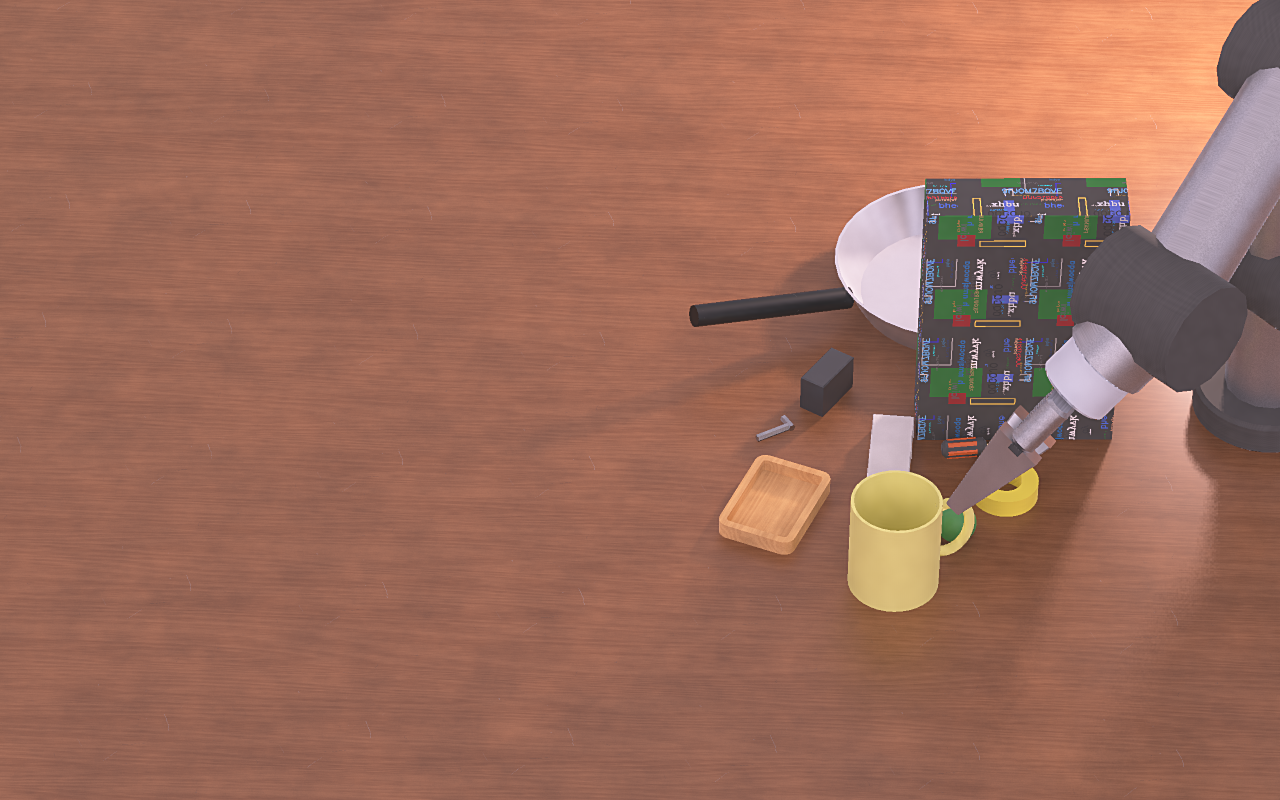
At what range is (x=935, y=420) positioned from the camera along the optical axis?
5.168 m

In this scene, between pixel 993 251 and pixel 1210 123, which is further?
pixel 1210 123

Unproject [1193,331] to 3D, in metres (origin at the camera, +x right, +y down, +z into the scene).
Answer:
(0.496, -0.061, 4.754)

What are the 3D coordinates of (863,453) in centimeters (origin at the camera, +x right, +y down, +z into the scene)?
(21.8, 5.2, 517.1)

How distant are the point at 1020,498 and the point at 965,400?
12.0cm

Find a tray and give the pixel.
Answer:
[774,504]

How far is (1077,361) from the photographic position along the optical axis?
4.810 metres

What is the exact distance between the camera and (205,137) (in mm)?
5534

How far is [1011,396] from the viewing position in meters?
5.148

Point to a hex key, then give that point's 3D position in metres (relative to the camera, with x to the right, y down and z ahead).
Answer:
[776,430], at (0.133, 0.030, 5.187)

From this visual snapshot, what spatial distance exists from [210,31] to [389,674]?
1001 mm

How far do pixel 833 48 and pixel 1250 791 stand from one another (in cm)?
115.1

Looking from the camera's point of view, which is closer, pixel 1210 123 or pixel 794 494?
pixel 794 494

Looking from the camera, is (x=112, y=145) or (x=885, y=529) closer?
(x=885, y=529)

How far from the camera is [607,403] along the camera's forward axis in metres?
5.225

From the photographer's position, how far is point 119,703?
4.911 m

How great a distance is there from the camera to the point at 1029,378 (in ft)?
16.840

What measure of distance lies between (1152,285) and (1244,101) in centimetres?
23.9

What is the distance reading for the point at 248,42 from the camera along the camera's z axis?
5.654 meters
